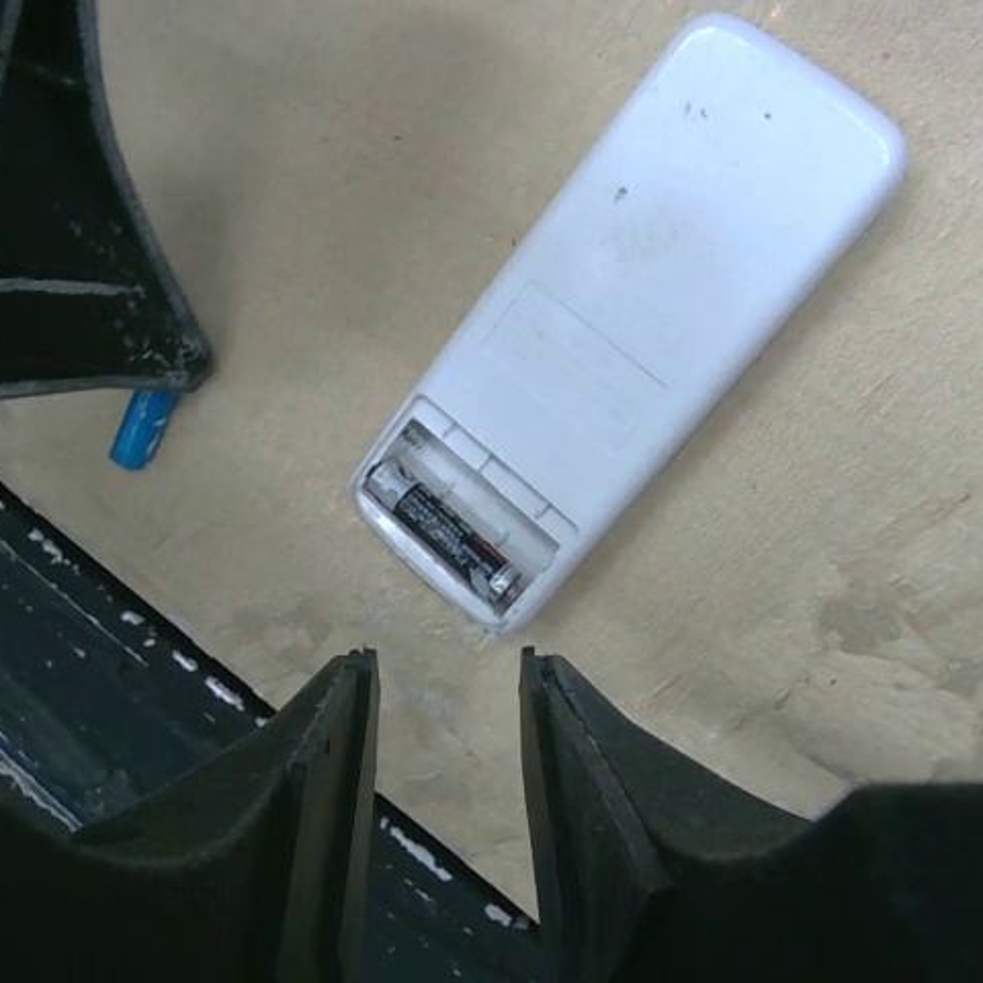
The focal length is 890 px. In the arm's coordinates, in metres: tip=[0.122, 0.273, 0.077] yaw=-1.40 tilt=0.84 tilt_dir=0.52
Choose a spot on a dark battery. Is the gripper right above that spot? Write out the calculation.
Dark battery: pixel (457, 537)
Where the gripper would land: (535, 614)
Gap right in the image ≈ -0.018 m
Gap up in the image ≈ 0.016 m
Image right, in the arm's axes = (cos(yaw), sin(yaw)) = (cos(-1.40), sin(-1.40)) = (0.170, -0.985)
Image up, in the arm's axes = (-sin(yaw), cos(yaw)) = (0.985, 0.170)
Move = gap right × image right + gap up × image up = -0.018 × (0.170, -0.985) + 0.016 × (0.985, 0.170) = (0.013, 0.020) m
New position = tip + move = (0.122, 0.273) + (0.013, 0.020) = (0.135, 0.293) m
Length of the move = √(0.013² + 0.020²) = 0.024 m
Lined up (within 0.02 m)? 0.024 ≥ 0.02, so no
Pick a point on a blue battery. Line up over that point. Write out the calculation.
Blue battery: pixel (142, 426)
Where the gripper would land: (535, 614)
Gap right in the image ≈ -0.111 m
Gap up in the image ≈ 0.043 m
Image right, in the arm's axes = (cos(yaw), sin(yaw)) = (cos(-1.40), sin(-1.40)) = (0.170, -0.985)
Image up, in the arm's axes = (-sin(yaw), cos(yaw)) = (0.985, 0.170)
Move = gap right × image right + gap up × image up = -0.111 × (0.170, -0.985) + 0.043 × (0.985, 0.170) = (0.023, 0.117) m
New position = tip + move = (0.122, 0.273) + (0.023, 0.117) = (0.145, 0.390) m
Length of the move = √(0.023² + 0.117²) = 0.119 m
Lined up before the move (within 0.02 m)? 0.119 ≥ 0.02, so no
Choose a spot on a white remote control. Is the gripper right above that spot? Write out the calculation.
White remote control: pixel (642, 308)
Where the gripper would land: (535, 614)
Gap right in the image ≈ 0.023 m
Gap up in the image ≈ 0.065 m
Image right, in the arm's axes = (cos(yaw), sin(yaw)) = (cos(-1.40), sin(-1.40)) = (0.170, -0.985)
Image up, in the arm's axes = (-sin(yaw), cos(yaw)) = (0.985, 0.170)
Move = gap right × image right + gap up × image up = 0.023 × (0.170, -0.985) + 0.065 × (0.985, 0.170) = (0.068, -0.012) m
New position = tip + move = (0.122, 0.273) + (0.068, -0.012) = (0.190, 0.261) m
Length of the move = √(0.068² + (-0.012)²) = 0.069 m
Lined up (within 0.02 m)? 0.069 ≥ 0.02, so no
